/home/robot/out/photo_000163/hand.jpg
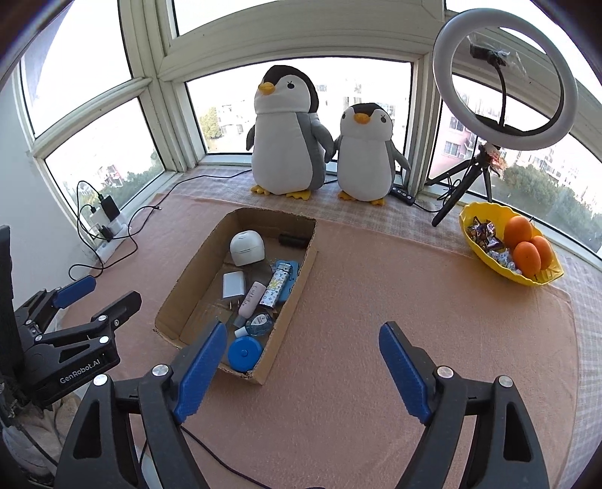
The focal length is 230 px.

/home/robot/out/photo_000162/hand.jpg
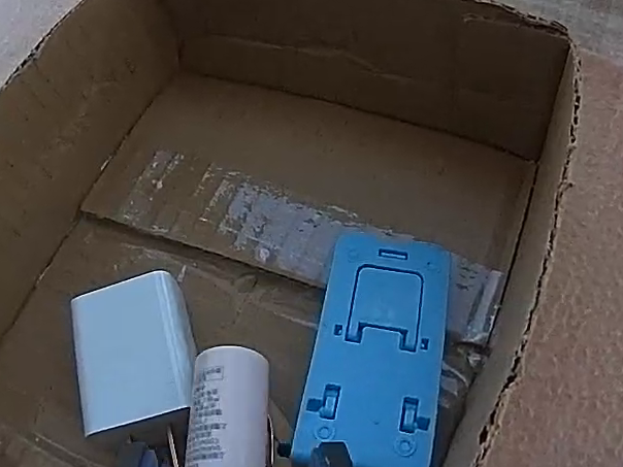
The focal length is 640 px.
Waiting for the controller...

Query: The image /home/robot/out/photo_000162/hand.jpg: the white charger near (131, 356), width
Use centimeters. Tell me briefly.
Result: Maybe 3.6 cm.
